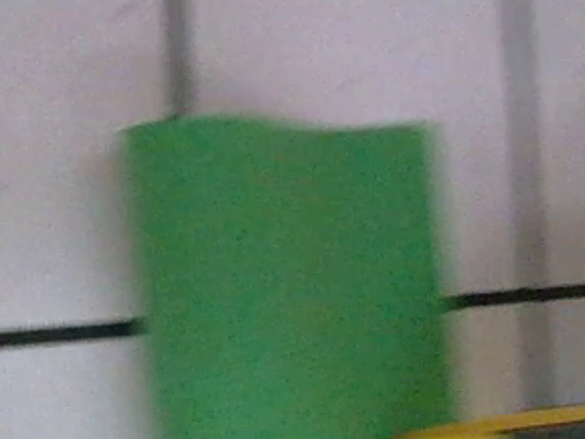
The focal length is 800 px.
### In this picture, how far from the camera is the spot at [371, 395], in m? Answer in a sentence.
From where the picture was taken, the spot at [371, 395] is about 0.201 meters away.

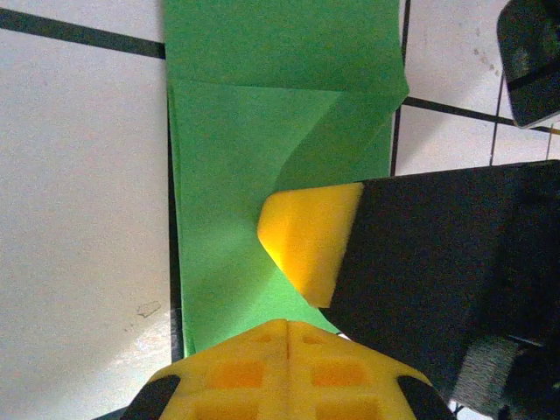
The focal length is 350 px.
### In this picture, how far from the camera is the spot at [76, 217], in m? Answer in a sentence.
From where the picture was taken, the spot at [76, 217] is about 0.084 meters away.

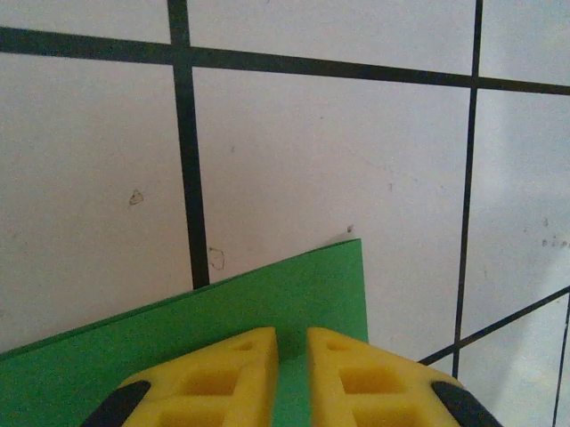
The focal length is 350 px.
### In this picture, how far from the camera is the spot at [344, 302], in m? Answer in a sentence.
From where the picture was taken, the spot at [344, 302] is about 0.102 meters away.

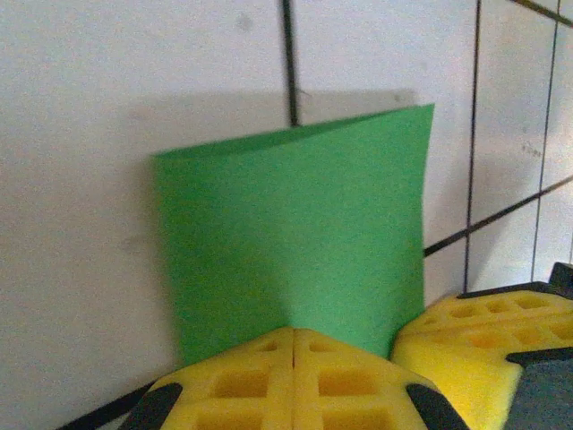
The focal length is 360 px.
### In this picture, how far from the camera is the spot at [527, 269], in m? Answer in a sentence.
From where the picture was taken, the spot at [527, 269] is about 0.226 meters away.

